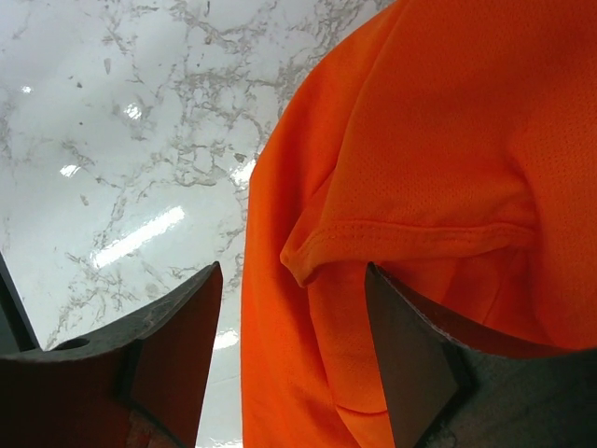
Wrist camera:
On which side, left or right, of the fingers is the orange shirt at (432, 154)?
right
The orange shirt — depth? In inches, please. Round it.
5
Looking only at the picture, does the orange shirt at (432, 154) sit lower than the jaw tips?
no
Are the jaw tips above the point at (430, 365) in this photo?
yes
